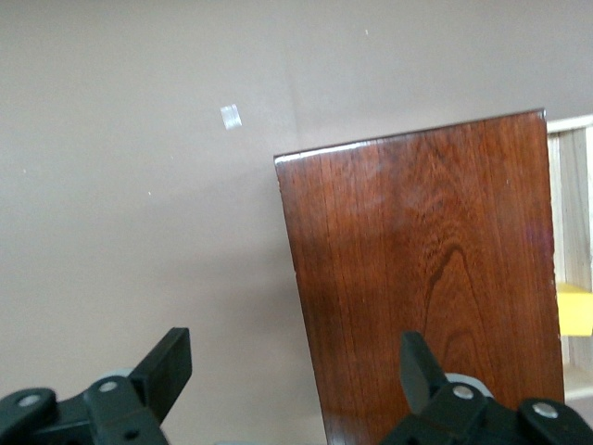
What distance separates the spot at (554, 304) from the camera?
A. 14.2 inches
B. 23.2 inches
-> A
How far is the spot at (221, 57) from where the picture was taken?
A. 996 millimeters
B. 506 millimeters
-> B
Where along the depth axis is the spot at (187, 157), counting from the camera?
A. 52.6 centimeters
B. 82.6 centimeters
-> A
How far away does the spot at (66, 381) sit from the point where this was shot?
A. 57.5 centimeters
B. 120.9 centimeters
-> A
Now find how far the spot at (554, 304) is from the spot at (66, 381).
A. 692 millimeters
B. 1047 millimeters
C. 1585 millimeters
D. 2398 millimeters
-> A
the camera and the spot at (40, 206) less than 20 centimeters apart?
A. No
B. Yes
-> A
